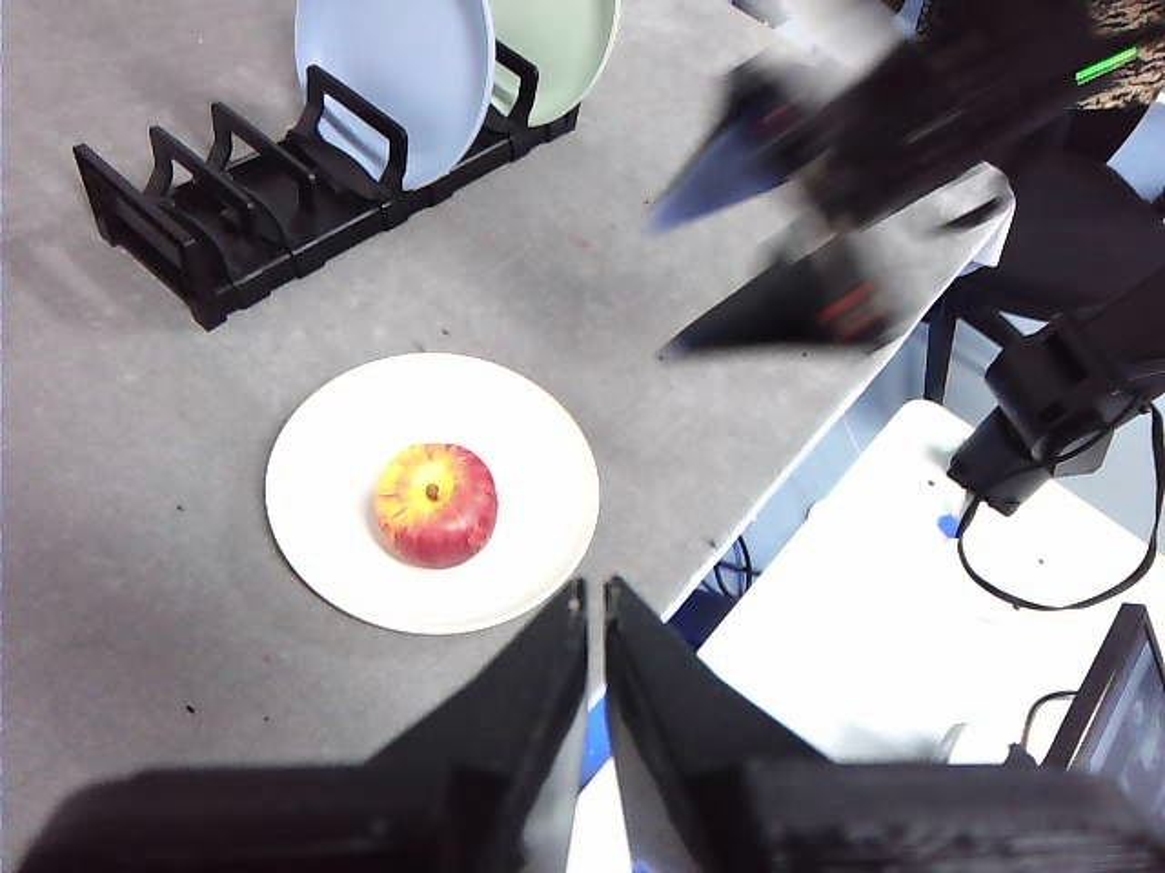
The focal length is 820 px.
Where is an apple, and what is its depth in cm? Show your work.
Position in the image: (434, 501)
Edges: (435, 444), (435, 568)
Size in the image = 568 - 444 = 124 px
Physical size: about 7.2 cm
Depth = focal length * physical size / size in the image = 820 * 7.2 / 124 = 47.6 cm
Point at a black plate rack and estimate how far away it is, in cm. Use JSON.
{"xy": [261, 219], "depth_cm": 57.5}
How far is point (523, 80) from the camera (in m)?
0.692
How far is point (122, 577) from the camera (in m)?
0.462
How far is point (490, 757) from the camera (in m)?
0.079
